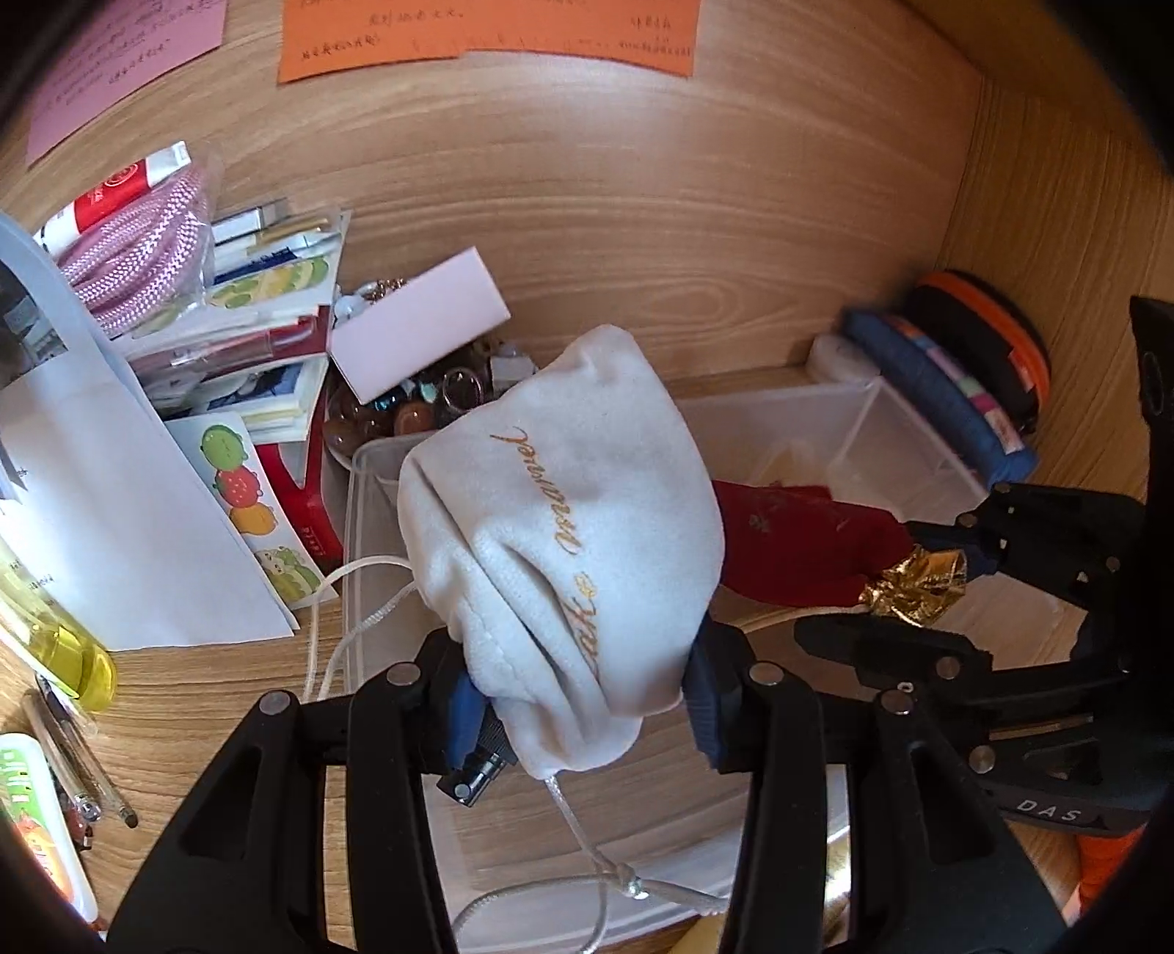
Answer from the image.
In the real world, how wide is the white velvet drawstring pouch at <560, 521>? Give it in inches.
2.6 in

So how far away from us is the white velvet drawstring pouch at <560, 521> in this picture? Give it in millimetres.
85 mm

